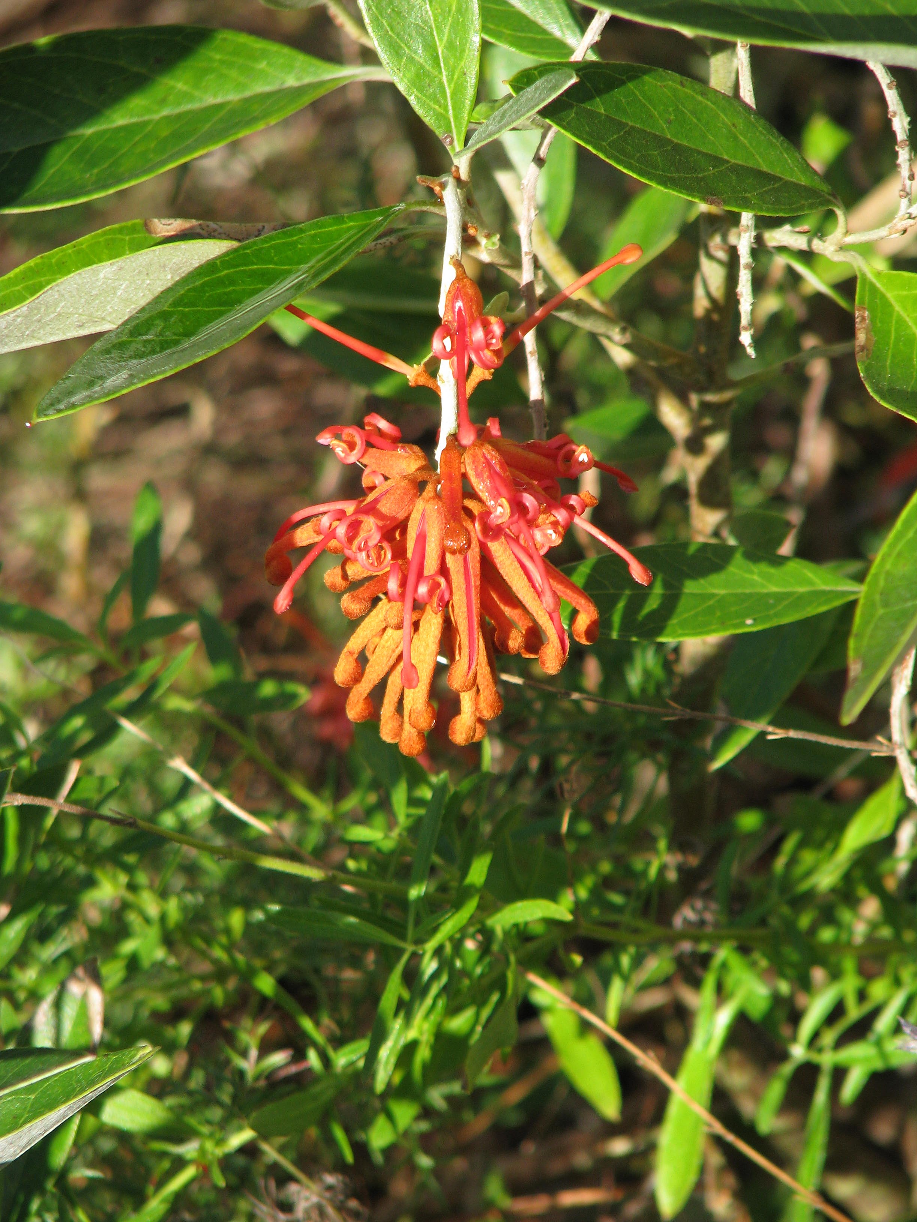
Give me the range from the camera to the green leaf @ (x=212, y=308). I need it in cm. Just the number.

17.9

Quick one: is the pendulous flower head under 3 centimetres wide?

No

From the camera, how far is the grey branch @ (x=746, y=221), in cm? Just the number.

20.2

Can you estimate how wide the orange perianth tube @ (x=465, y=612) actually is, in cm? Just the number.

0.4

